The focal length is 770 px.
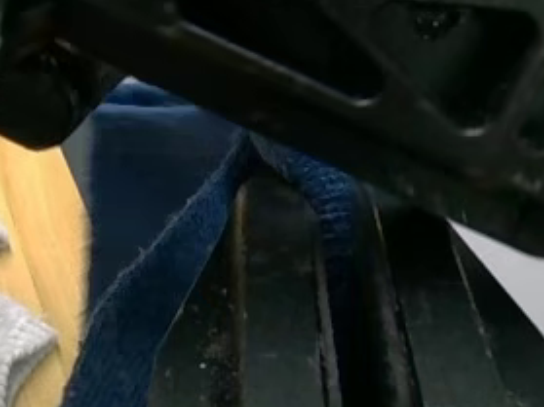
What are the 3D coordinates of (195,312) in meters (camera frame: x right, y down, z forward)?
(-0.007, 0.010, 0.072)

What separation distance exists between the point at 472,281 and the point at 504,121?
0.017 meters

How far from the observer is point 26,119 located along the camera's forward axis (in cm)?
7.6

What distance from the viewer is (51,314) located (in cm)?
30.7

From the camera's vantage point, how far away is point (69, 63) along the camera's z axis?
0.074m

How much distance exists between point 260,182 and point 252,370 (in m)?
0.031

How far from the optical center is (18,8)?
66 mm

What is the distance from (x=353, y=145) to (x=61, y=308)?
0.265 metres

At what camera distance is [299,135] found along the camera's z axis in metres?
0.067

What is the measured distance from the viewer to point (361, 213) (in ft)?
0.269

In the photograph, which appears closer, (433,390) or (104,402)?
(433,390)

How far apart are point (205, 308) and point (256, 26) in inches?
1.04

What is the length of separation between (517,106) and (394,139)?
0.035 ft

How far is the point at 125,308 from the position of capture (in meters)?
0.096

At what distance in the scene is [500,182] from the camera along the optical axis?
6.6 centimetres

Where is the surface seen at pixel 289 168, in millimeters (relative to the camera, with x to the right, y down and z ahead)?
(2, -4, 91)

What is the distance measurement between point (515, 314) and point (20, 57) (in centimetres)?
5.2

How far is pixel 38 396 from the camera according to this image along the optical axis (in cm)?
28.2

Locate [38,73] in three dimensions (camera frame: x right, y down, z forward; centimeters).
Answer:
(-2.3, -1.3, 7.3)

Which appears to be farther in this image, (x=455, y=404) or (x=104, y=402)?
(x=104, y=402)
